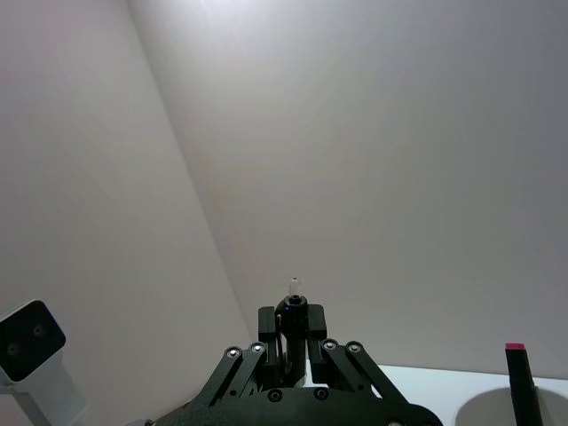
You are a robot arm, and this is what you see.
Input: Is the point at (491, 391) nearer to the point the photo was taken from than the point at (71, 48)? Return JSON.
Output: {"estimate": true}
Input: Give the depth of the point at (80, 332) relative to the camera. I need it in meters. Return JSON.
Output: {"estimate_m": 0.65}
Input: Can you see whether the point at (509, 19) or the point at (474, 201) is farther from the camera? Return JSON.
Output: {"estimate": "point at (474, 201)"}
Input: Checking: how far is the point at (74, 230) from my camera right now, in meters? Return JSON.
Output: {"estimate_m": 0.68}
